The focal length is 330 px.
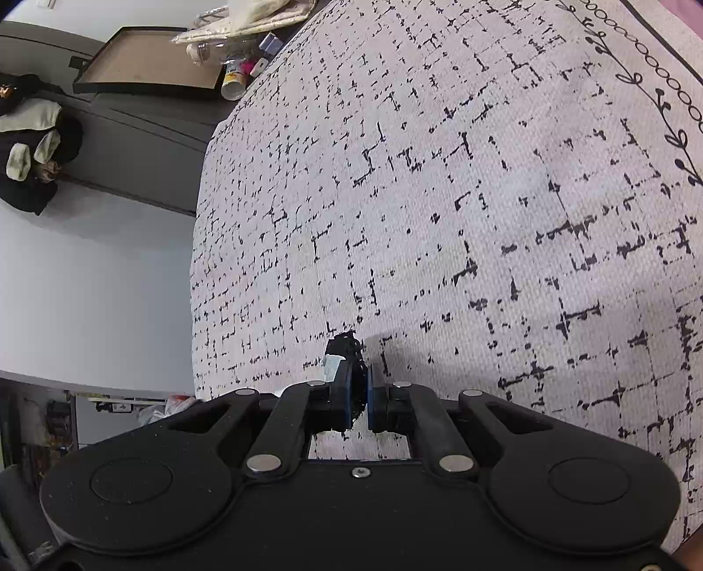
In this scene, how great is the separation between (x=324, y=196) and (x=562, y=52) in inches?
9.09

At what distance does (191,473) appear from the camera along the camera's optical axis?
0.049 meters

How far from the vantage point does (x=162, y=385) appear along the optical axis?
117.2 centimetres

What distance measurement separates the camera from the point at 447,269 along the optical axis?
188 millimetres

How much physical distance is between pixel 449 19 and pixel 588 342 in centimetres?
27.6

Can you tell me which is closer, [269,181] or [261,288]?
[261,288]

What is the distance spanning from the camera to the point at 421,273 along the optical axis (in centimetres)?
20.3

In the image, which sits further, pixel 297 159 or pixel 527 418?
pixel 297 159

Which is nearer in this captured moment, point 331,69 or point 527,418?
point 527,418

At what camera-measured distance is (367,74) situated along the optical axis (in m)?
0.278

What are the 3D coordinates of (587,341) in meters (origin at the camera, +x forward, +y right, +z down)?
(0.129, 0.108, 0.024)

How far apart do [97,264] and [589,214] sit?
1.600m

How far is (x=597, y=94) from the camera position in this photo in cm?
12.6

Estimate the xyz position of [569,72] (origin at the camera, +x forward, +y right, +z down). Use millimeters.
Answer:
(135, 125, -131)

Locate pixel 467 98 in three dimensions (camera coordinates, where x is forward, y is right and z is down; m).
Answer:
(0.187, 0.072, -0.130)

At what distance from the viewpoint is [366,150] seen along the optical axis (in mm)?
256

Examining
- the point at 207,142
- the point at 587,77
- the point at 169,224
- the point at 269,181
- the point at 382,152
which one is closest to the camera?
the point at 587,77

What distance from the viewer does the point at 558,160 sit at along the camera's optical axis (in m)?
0.143

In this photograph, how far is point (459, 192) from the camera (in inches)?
7.36

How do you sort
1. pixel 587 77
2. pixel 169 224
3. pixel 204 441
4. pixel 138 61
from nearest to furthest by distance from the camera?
1. pixel 204 441
2. pixel 587 77
3. pixel 138 61
4. pixel 169 224

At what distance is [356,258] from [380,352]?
0.074 metres

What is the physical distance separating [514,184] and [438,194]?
0.054 m

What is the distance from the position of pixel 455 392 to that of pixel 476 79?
205 millimetres
